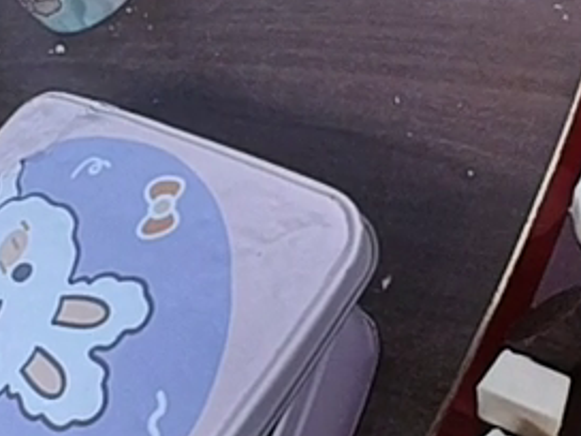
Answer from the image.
Operator: Give me the range from the camera to the point at [48, 197].
Robot: 24.9 cm
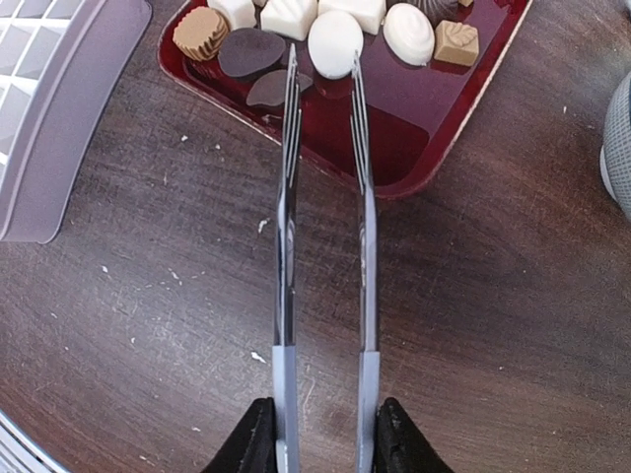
Operator: Give me the range from the camera to the point at [526, 137].
Robot: 16.2 cm
